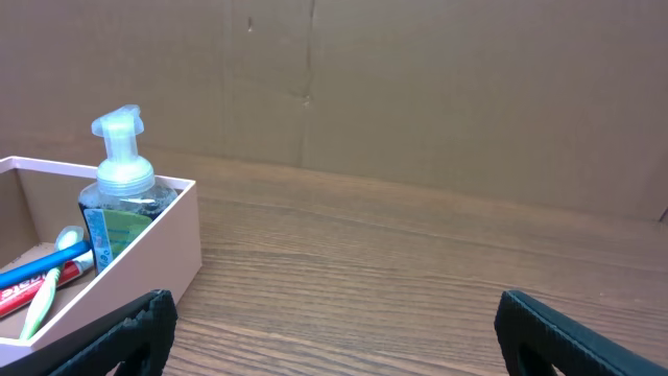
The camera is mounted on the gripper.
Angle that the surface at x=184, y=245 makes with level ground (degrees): 90
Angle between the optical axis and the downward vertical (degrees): 64
